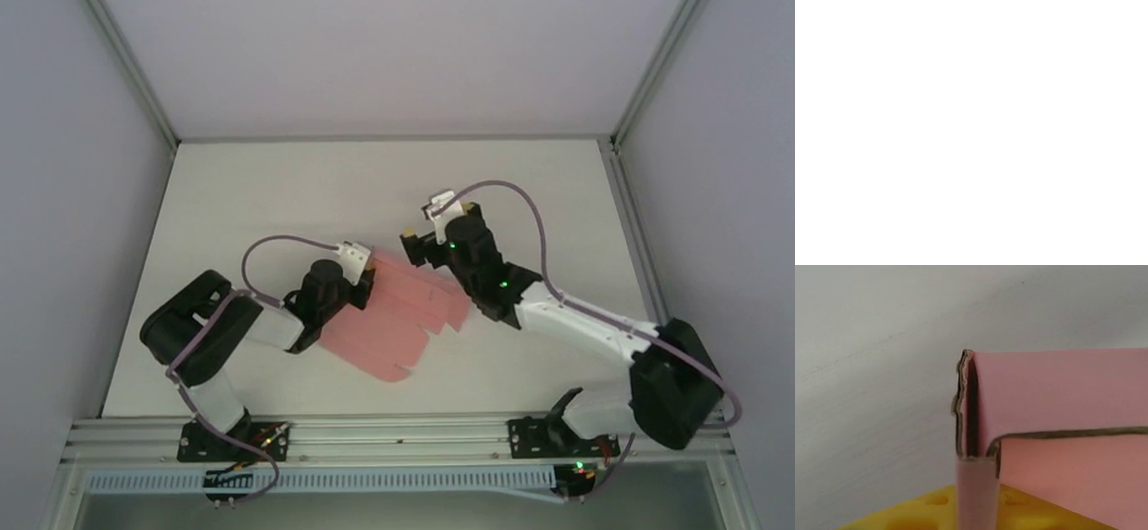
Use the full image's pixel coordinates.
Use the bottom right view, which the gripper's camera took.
- distance camera the pink card seen at (977, 513)
(Unit: mm) Reply in plain English.
- That's 59mm.
